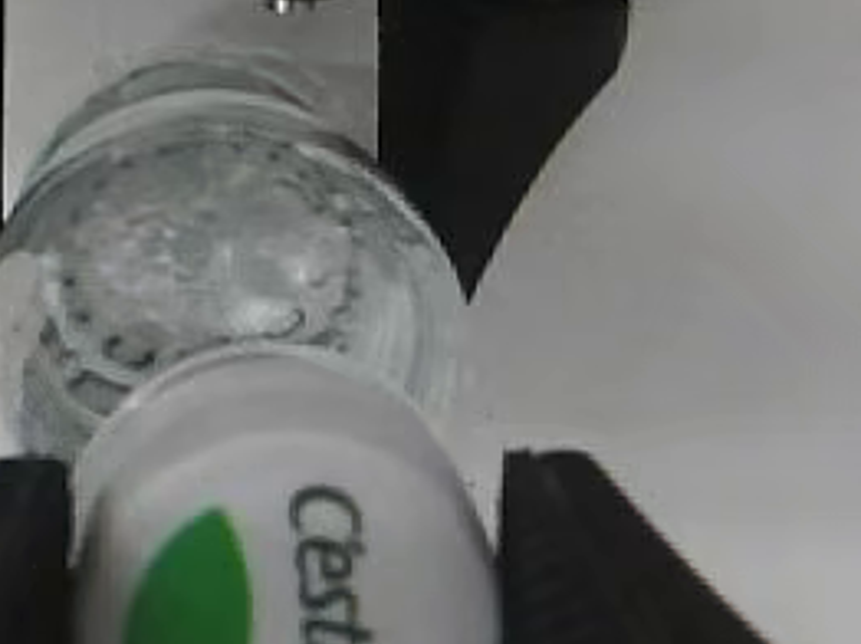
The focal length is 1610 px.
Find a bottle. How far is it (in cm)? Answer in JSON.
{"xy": [215, 313], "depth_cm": 15.4}
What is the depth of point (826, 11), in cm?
27.9
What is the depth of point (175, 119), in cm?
17.3
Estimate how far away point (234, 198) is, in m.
0.161
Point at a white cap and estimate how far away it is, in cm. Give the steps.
Location: (287, 570)
Edges: (79, 596), (493, 589)
Size in the image = √((493 - 79)² + (596 - 589)²) = 414 px
Real size ≈ 2.7 cm
Distance = focal length · real size / size in the image = 1610 · 2.7 / 414 = 10.5 cm
